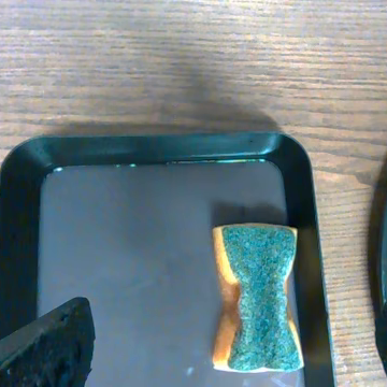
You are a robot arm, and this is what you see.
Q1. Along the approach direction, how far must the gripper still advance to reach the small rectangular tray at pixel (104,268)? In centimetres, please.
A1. 11.7 cm.

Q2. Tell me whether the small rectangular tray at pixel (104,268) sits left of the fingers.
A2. Yes.

